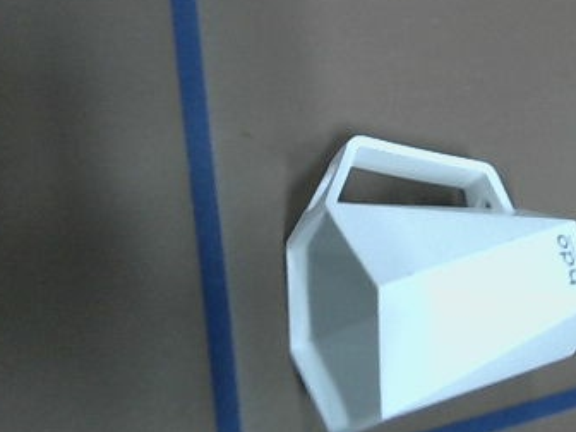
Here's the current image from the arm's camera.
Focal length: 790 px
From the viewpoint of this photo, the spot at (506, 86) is 35.7 centimeters away.
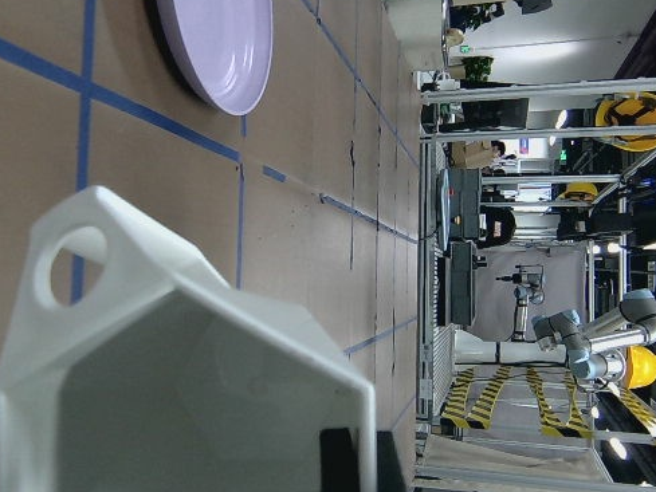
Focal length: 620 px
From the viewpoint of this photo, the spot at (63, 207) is 16.3 centimeters away.
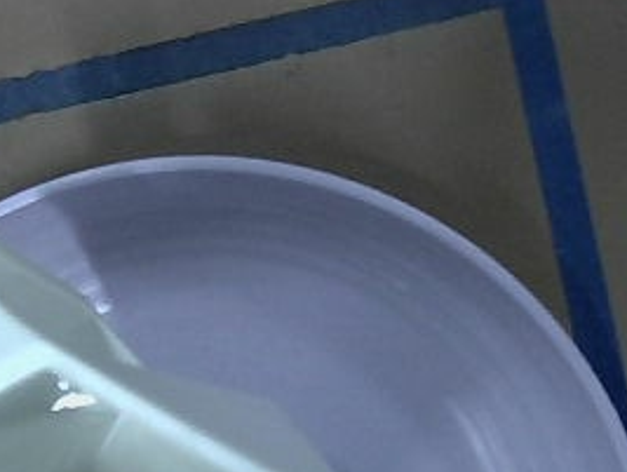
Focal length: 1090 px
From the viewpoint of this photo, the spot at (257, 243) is 24.6 centimeters away.
